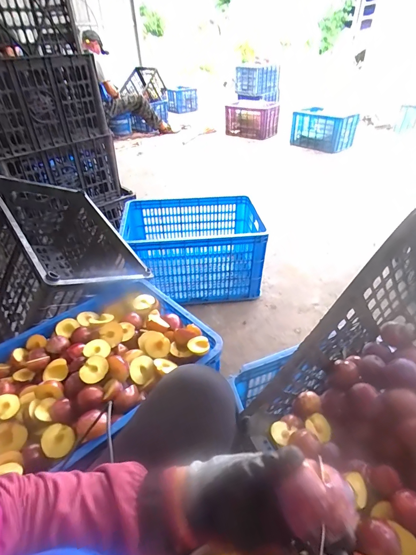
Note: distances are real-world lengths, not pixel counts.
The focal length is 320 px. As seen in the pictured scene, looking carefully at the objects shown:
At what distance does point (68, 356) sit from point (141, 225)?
821mm

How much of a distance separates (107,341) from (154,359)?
113 mm

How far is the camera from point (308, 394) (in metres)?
0.662

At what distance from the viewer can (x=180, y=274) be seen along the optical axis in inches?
48.05

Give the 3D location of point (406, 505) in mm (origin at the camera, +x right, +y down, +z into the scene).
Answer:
(299, 344, 482)

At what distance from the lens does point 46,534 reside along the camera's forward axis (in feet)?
0.929

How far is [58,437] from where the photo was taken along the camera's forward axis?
55.8 centimetres

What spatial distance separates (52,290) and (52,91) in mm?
578

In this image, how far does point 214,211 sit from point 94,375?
37.80 inches

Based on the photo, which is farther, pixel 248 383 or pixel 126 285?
pixel 126 285

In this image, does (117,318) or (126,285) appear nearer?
(117,318)

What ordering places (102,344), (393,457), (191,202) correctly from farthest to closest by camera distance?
(191,202), (102,344), (393,457)

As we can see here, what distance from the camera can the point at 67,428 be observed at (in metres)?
0.570

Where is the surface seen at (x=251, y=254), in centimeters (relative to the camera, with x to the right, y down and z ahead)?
(17.2, -9.2, 125.8)

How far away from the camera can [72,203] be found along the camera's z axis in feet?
3.729

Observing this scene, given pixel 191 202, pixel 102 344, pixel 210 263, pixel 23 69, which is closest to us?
pixel 102 344

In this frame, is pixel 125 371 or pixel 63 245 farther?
pixel 63 245

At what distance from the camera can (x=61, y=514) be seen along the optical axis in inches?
11.54

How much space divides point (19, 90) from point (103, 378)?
0.812 m

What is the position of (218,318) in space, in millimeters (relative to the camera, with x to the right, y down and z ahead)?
(43, 162, 1247)

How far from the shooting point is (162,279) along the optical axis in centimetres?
121.6

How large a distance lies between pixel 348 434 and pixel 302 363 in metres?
0.179

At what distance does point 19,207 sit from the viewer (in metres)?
1.079
